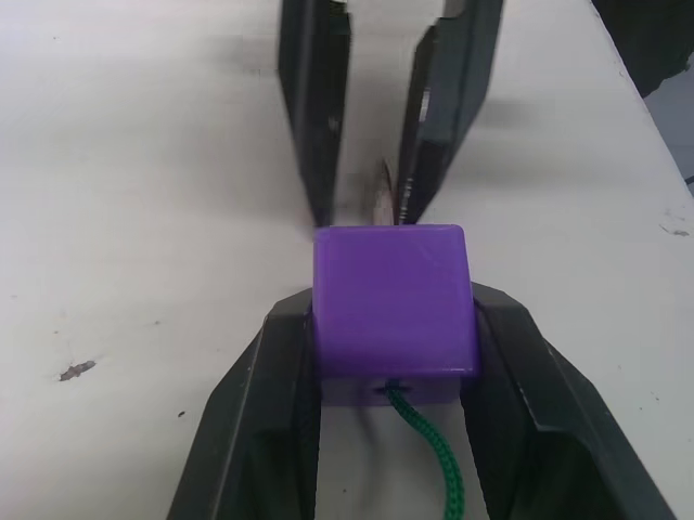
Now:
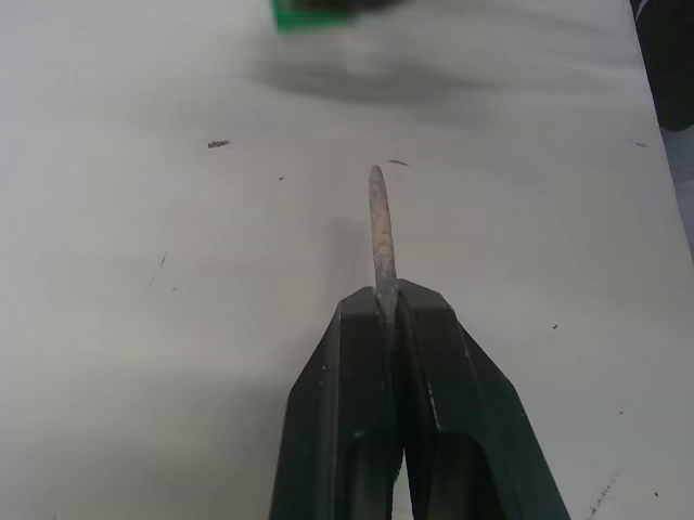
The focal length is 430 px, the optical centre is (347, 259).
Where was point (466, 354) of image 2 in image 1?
on the gripper
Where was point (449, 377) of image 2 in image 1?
on the gripper
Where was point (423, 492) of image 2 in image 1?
on the gripper
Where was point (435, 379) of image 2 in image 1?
on the gripper
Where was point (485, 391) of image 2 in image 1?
on the gripper
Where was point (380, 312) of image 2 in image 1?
on the gripper
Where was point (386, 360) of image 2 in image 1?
on the gripper
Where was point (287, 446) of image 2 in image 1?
on the gripper
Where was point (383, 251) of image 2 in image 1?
moved
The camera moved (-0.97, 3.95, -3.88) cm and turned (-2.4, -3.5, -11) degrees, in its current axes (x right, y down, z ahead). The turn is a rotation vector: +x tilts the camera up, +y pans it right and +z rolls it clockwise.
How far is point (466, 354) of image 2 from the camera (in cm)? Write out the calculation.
Match in image 1: it moves with the camera, so can't triangulate
Depth ≈ 6.8 cm
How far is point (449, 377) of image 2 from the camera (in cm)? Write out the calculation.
Match in image 1: it moves with the camera, so can't triangulate
Depth ≈ 6.4 cm
